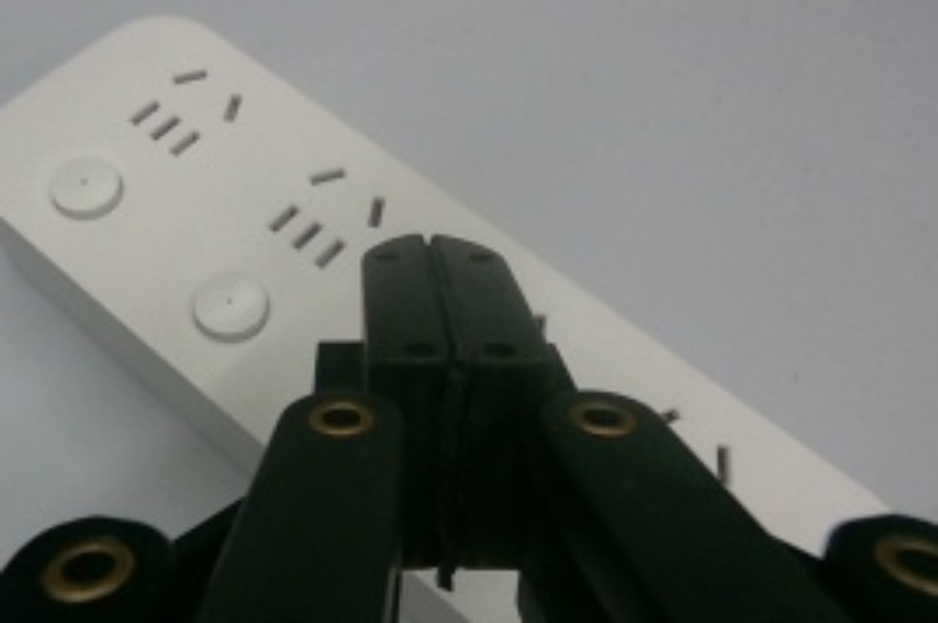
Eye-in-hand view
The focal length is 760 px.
**Question:** What's the depth of the strip seen at (208, 215) in this frame (centimetres)? Roughly is fine.
**Answer:** 16

**Question:** What's the depth to the round button seen at (229, 302) (centimetres)? Roughly is fine.
**Answer:** 15

**Question:** would the round button seen at (229, 302) be more than 2.8 centimetres across
**Answer:** No.

